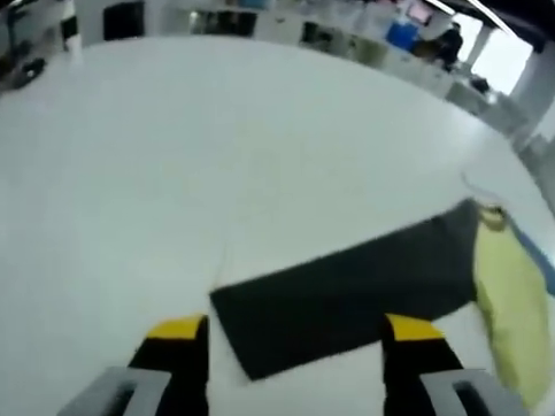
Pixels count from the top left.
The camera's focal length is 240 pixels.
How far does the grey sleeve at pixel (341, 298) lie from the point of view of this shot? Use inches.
8.6 in
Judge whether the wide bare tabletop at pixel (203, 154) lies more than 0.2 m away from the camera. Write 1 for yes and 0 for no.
1
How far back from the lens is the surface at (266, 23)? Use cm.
163.4 cm
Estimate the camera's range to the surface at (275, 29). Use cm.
167.9 cm
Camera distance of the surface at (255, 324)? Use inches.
7.5 in
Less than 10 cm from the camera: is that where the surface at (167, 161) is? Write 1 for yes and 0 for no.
0
